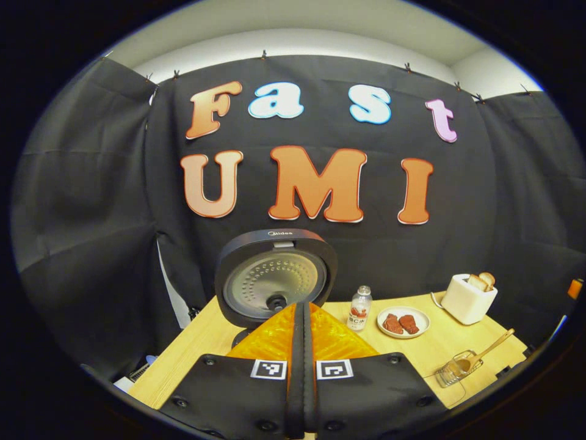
Find the distance between the black rice cooker at 275,278 and the camera. Measure in m. Just the number.
Answer:
0.349
What distance is there between the black rice cooker at 275,278 and the spot at pixel 357,186? Measure in m. Just the number.
Answer:
0.539
Which is farther away in this picture, the spot at pixel 243,303 or the spot at pixel 383,351?
Answer:
spot at pixel 383,351
Which is farther away in this picture, the spot at pixel 357,186 or the spot at pixel 217,349?
Answer:
spot at pixel 357,186
I want to know how far the spot at pixel 376,296 is from the camera. Measure in m. Just the number.
Answer:
0.774
Compared with the spot at pixel 245,249, is the spot at pixel 179,174 closer to the camera? Reply YES or NO.
Answer:
NO
